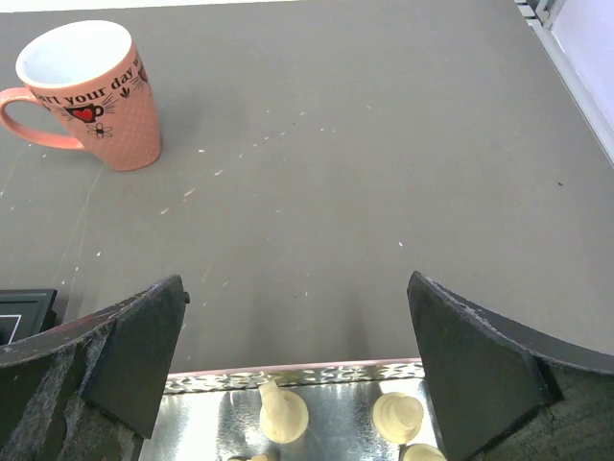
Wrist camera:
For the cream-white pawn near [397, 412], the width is 0.025 m.
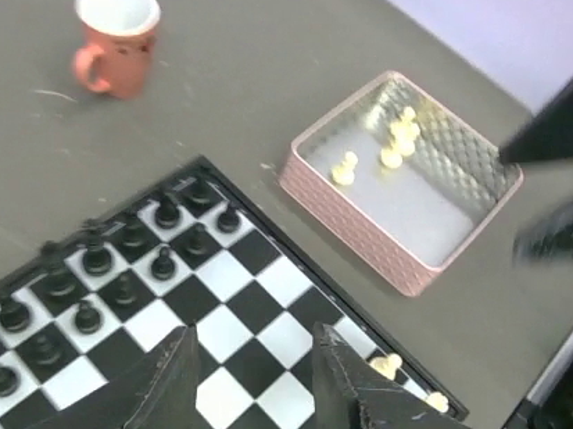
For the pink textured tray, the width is 0.185 m.
